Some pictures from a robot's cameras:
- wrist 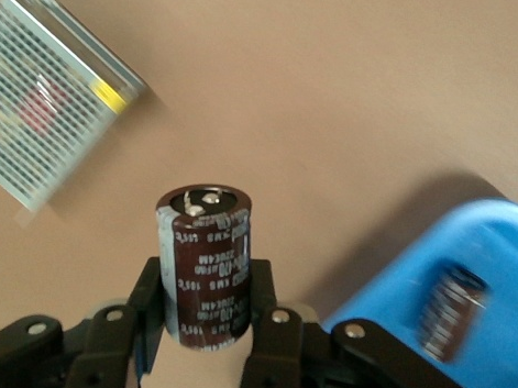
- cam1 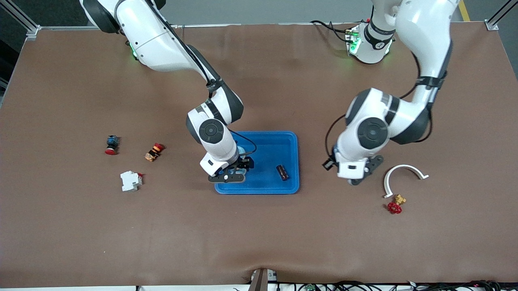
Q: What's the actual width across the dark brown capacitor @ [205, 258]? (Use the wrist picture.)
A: 2.8 centimetres
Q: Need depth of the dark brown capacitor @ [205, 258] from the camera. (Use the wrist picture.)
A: 12.7 centimetres
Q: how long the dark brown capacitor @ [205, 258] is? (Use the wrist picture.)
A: 5.3 centimetres
